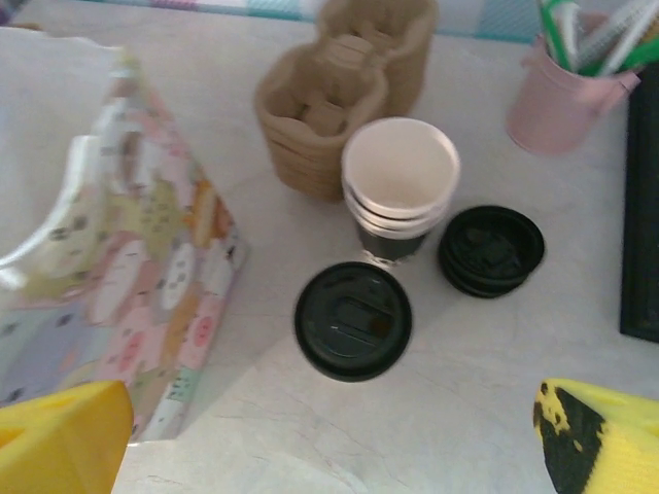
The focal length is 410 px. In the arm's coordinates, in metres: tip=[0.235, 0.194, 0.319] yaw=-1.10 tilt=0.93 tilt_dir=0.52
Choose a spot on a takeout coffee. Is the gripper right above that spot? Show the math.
Takeout coffee: at (400, 185)
Where the gripper would land: (351, 439)
Gap right in the image ≈ 0.047 m
Gap up in the image ≈ 0.185 m
Image right, in the arm's axes = (cos(yaw), sin(yaw)) = (cos(-1.10), sin(-1.10)) = (0.454, -0.891)
Image up, in the arm's axes = (-sin(yaw), cos(yaw)) = (0.891, 0.454)
Move = gap right × image right + gap up × image up = 0.047 × (0.454, -0.891) + 0.185 × (0.891, 0.454) = (0.186, 0.042) m
New position = tip + move = (0.235, 0.194) + (0.186, 0.042) = (0.421, 0.236) m
Distance to move = √(0.186² + 0.042²) = 0.191 m
Lined up (within 0.02 m)? 0.191 ≥ 0.02, so no
